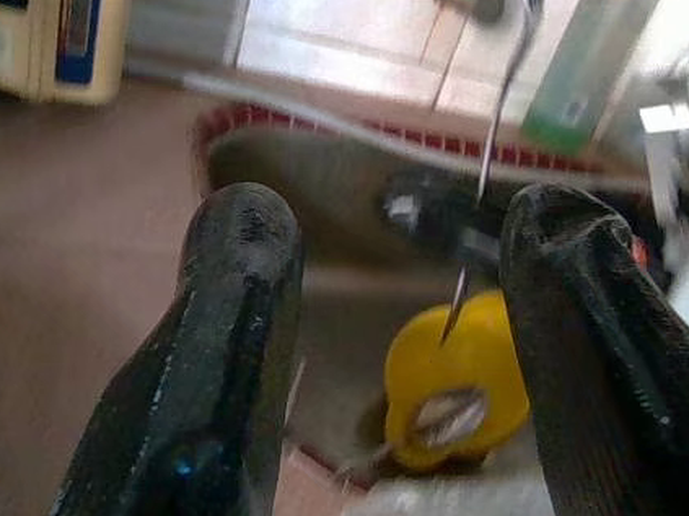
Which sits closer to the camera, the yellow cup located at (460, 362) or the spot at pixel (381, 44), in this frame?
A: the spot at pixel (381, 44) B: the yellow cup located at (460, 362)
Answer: B: the yellow cup located at (460, 362)
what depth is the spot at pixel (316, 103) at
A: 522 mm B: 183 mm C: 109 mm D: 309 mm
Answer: A: 522 mm
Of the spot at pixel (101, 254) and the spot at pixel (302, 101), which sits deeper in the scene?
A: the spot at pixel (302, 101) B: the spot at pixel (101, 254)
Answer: A: the spot at pixel (302, 101)
